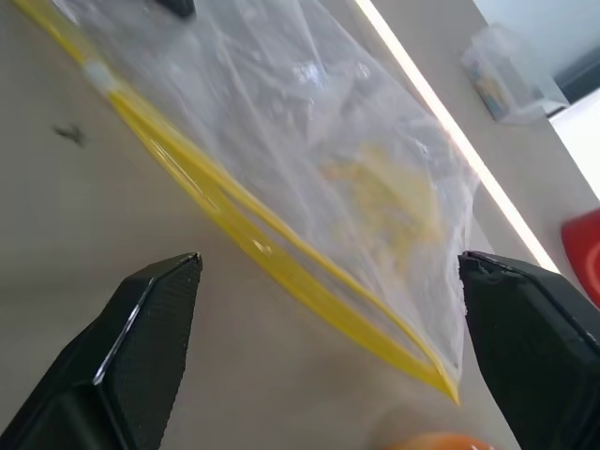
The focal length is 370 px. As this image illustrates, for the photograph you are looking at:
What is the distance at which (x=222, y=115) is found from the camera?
15.8 cm

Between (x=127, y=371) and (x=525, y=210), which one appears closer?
(x=127, y=371)

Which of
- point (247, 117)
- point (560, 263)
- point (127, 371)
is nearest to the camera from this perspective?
point (127, 371)

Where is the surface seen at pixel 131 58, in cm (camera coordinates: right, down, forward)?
(-6.4, -6.5, 14.2)

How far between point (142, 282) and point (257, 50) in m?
0.158

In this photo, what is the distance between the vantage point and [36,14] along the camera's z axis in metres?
0.126

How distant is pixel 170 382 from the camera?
7.7 centimetres

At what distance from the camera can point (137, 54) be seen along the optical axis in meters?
0.145

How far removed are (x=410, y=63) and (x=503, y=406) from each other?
0.310 metres

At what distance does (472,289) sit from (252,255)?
75 millimetres

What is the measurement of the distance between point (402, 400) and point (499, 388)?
7.9 centimetres

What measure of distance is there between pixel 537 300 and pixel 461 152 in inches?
10.33

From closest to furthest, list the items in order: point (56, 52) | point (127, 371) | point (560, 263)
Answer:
1. point (127, 371)
2. point (56, 52)
3. point (560, 263)

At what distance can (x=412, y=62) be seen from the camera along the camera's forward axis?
0.326 metres

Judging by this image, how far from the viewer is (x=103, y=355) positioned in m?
0.058

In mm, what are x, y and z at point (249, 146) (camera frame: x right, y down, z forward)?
(-20, -34, 160)

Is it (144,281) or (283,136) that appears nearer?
(144,281)

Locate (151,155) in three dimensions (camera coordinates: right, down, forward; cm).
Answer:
(-5.1, -2.5, 13.0)

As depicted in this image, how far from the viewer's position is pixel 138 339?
6.5cm

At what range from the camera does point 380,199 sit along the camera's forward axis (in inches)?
7.86

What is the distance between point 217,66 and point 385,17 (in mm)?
235

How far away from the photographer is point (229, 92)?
0.547 ft

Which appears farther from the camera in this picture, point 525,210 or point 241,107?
point 525,210
